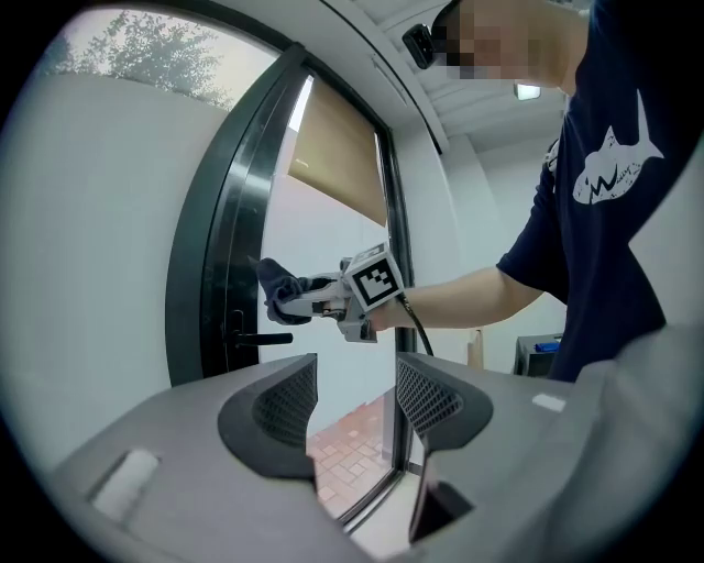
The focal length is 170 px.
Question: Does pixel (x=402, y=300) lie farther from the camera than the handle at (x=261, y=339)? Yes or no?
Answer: no

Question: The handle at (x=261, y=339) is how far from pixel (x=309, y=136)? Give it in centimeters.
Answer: 70.1 centimeters

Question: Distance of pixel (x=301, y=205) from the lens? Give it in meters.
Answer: 0.495 meters

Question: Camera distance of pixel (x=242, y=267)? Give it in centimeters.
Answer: 33.2 centimeters

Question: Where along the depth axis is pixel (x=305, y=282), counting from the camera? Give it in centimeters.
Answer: 28.1 centimeters

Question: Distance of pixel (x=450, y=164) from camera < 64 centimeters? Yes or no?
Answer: no

